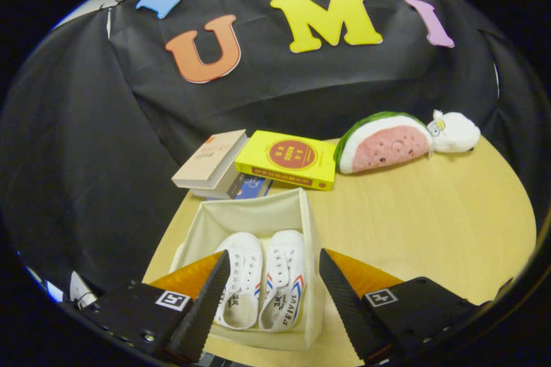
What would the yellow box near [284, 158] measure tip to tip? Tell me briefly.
Around 10.6 inches long.

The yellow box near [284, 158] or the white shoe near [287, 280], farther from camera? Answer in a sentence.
The yellow box is deeper.

